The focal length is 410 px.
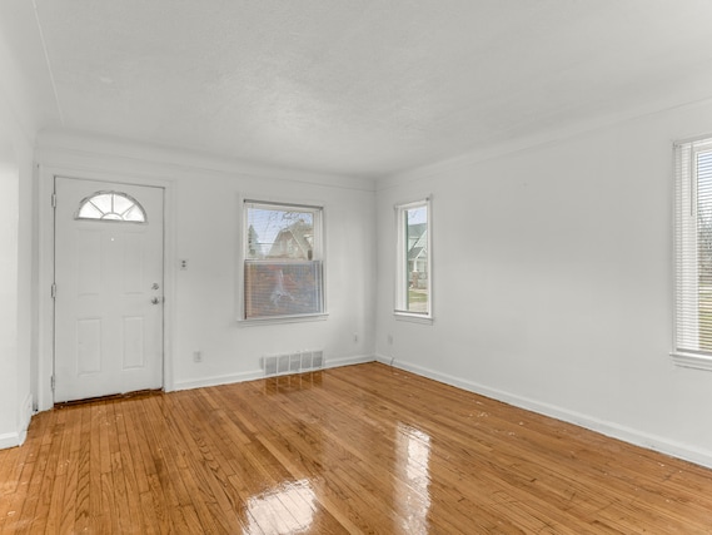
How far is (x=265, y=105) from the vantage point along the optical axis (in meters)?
3.09

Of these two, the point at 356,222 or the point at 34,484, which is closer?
the point at 34,484

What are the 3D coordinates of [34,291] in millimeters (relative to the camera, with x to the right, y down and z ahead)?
(-2906, 214, 3569)

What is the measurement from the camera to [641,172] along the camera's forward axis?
3.11 metres

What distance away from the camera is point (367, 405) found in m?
3.87

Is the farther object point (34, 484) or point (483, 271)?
point (483, 271)

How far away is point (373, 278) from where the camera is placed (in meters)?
5.72

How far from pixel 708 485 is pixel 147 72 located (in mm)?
4269

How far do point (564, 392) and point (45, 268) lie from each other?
187 inches

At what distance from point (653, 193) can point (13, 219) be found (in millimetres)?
4622

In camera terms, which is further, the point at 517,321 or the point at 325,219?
the point at 325,219

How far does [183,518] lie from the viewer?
2089mm

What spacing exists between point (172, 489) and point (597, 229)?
11.6ft

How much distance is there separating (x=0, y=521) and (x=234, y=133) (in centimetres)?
312

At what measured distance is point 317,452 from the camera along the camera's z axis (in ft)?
9.39

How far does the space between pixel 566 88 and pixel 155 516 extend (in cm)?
365

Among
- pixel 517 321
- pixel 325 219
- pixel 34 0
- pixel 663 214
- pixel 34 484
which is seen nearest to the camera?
pixel 34 0

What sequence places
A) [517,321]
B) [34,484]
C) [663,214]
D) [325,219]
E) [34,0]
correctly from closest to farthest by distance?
[34,0]
[34,484]
[663,214]
[517,321]
[325,219]

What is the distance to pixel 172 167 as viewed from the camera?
4237mm

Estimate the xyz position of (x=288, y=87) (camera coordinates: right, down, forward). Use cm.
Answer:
(-47, -123, 278)

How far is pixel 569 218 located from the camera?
3.54 metres

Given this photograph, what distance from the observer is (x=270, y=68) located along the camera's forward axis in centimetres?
252

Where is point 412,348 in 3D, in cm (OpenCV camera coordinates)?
(69, 101, 512)
